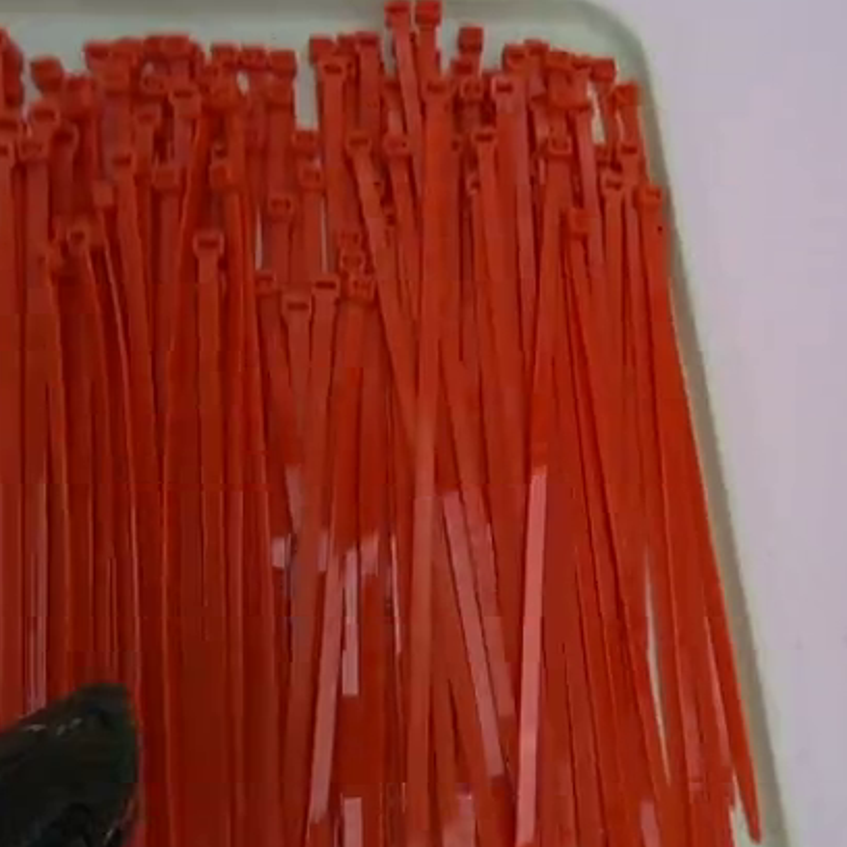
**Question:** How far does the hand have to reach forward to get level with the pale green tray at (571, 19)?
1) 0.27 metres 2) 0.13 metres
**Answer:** 1

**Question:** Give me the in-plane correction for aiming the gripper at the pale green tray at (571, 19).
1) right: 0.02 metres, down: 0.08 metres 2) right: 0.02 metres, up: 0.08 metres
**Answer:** 2

